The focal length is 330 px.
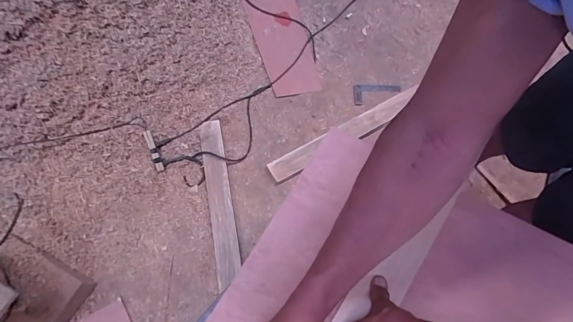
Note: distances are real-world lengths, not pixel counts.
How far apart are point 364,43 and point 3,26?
4.082ft

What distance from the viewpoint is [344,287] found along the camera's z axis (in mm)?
370

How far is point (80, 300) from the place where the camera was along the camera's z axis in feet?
3.10

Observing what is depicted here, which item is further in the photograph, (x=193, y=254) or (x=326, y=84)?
(x=326, y=84)

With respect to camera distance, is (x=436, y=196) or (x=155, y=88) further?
(x=155, y=88)

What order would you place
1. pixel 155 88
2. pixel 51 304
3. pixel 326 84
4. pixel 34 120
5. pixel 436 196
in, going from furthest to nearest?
pixel 326 84 > pixel 155 88 > pixel 34 120 > pixel 51 304 > pixel 436 196

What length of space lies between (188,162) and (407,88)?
0.90m

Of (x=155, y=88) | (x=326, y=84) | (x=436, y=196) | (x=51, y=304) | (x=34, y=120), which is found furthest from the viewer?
(x=326, y=84)

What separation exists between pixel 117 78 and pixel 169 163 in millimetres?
323

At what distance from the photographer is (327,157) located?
571 millimetres

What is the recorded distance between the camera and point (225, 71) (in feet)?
4.24

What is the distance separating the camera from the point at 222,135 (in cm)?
123.3

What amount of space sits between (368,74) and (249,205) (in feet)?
2.44

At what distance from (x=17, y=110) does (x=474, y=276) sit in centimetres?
121.3

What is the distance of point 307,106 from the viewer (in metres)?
1.30

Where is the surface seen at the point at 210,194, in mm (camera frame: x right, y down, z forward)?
(-264, 115, 1133)

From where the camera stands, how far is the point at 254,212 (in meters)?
1.14

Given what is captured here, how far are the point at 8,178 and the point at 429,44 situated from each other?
63.93 inches

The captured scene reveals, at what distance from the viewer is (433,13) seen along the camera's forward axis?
147.1 centimetres

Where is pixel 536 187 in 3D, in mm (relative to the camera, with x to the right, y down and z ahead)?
(921, 98, 1201)

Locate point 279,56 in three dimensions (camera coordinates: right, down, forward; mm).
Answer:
(-28, -437, 1368)

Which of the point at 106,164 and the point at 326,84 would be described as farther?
the point at 326,84

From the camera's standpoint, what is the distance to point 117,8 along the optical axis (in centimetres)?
104.5
